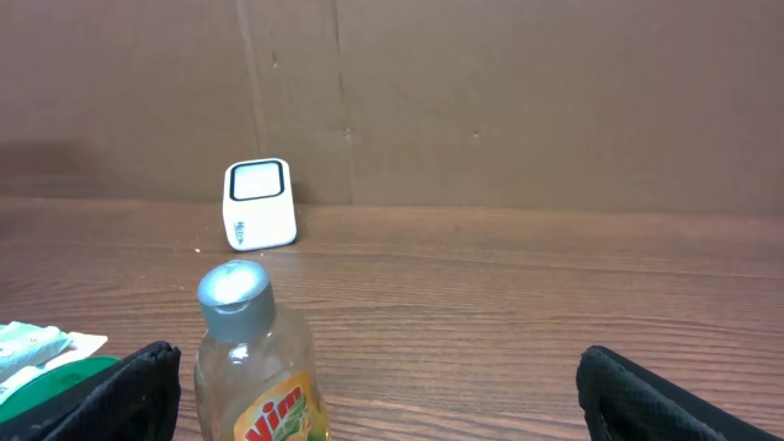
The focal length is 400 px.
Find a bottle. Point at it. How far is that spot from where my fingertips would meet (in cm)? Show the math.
Where the fingertips would meet: at (387, 364), depth ≈ 9.5 cm
Bottle: at (260, 402), depth ≈ 18.2 cm
Ahead = object depth − fingertip depth = 18.2 − 9.5 = 8.7 cm
Right of the fingertips ≈ -5.9 cm
Down from the fingertips ≈ 5.0 cm
Straight-line distance = √(ahead² + right² + down²) = √(8.7² + (-5.9)² + 5.0²) = 11.6 cm
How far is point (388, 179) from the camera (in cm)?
62.9
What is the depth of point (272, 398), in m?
0.185
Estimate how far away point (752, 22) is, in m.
0.460
